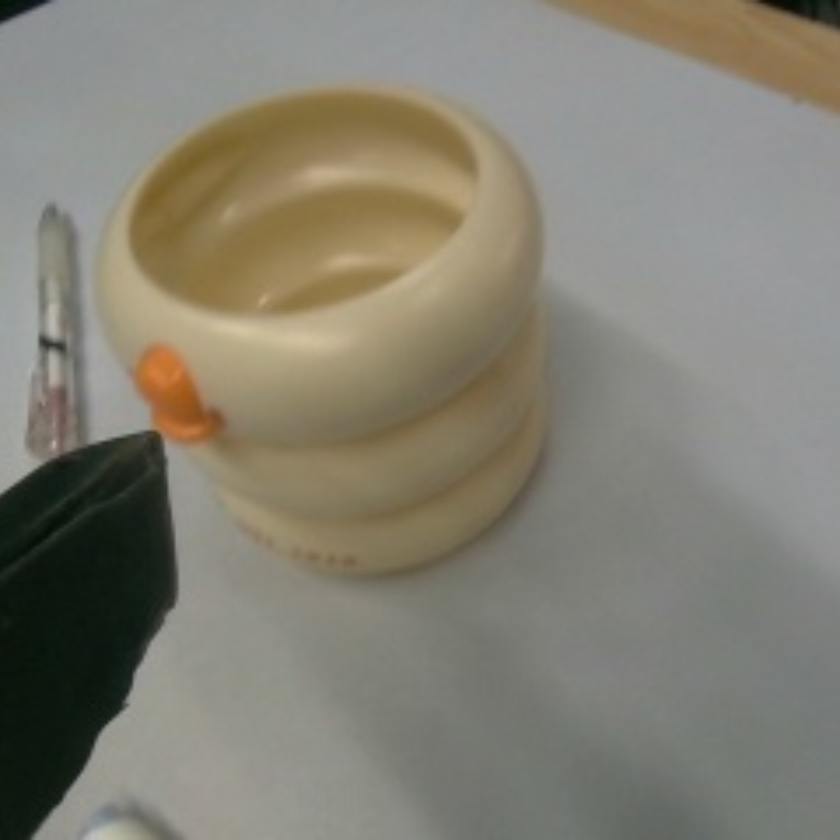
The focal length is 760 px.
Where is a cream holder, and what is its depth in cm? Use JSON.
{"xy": [323, 239], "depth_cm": 22.4}
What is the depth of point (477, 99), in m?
0.35
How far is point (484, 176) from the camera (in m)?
0.16
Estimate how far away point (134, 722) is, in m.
0.20
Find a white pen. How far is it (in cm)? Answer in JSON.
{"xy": [50, 390], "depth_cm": 26.3}
